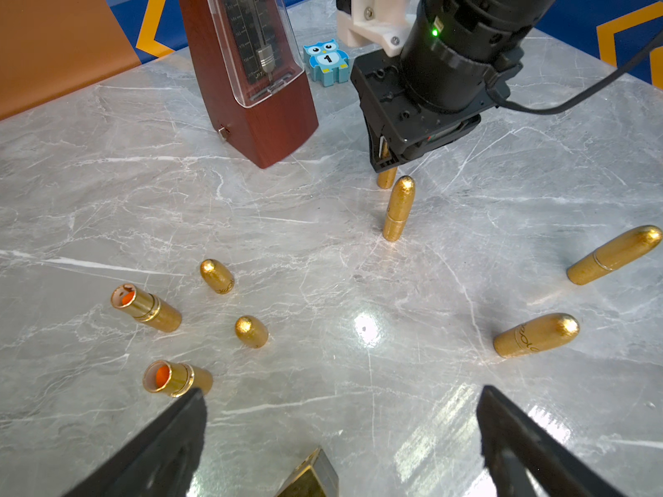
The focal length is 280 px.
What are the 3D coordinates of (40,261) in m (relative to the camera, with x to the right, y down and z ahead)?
(-0.268, 0.011, 0.270)

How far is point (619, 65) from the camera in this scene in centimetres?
42.5

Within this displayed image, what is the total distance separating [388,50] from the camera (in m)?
0.186

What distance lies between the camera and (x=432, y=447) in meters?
0.196

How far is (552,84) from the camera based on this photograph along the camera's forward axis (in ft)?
1.199

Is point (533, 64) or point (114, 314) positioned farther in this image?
point (533, 64)

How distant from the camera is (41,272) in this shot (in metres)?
0.266

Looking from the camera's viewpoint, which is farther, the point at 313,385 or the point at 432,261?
the point at 432,261

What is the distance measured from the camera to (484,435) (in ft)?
0.304

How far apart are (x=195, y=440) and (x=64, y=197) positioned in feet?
1.101

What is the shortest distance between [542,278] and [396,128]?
0.193 metres

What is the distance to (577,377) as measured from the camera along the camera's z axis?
21.1cm

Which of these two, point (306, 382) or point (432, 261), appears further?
point (432, 261)

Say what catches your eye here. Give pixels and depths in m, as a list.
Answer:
- small blue owl block [326,63]: 0.367 m

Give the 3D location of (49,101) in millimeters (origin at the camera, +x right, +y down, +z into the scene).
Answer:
(-391, -192, 401)

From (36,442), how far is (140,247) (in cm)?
14.7

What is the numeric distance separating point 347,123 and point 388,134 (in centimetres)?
17.8

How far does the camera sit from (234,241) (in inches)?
10.77
